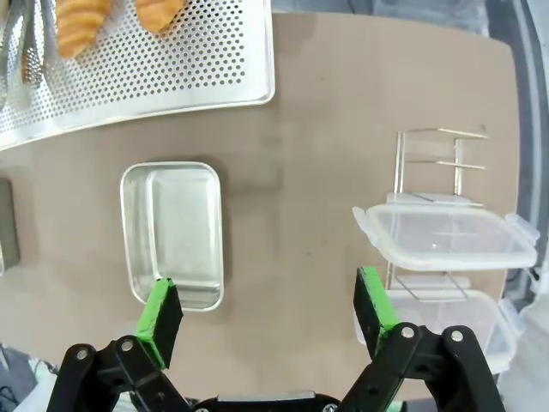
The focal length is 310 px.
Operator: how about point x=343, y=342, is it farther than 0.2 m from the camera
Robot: Yes.
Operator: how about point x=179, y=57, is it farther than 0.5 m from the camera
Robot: No.
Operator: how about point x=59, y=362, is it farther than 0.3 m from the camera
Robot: Yes.
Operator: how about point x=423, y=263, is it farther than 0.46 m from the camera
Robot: No.
